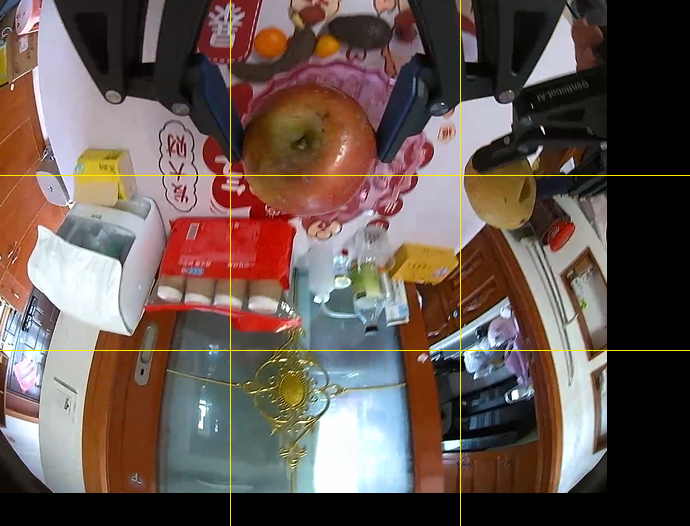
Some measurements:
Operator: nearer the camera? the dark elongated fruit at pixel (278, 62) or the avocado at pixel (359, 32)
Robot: the avocado
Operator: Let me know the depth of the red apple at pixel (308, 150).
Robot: around 3.6 inches
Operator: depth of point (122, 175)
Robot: around 15.1 inches
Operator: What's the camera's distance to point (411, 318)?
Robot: around 26.1 inches
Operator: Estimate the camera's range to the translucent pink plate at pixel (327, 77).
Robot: around 11.8 inches
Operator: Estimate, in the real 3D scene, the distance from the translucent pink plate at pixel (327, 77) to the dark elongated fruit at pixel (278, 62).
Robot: around 3.1 inches
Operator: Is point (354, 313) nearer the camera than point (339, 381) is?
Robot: no
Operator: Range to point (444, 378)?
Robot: around 70.9 inches
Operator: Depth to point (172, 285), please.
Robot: around 17.4 inches
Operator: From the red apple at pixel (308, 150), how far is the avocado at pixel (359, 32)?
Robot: around 10.1 inches
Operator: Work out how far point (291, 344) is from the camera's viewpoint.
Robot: around 23.0 inches
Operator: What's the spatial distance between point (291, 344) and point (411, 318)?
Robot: around 14.0 inches
